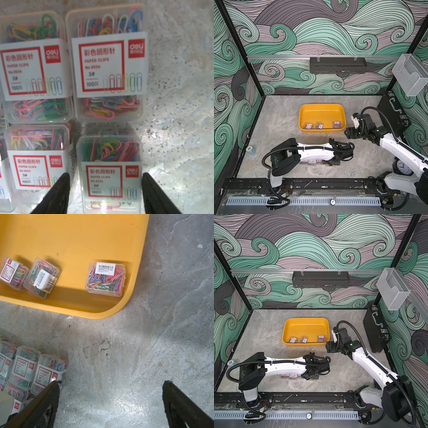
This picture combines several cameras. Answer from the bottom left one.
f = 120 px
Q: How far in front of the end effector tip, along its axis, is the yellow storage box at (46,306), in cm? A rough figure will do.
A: 11 cm in the pointing direction.
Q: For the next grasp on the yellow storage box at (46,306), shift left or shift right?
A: Left.
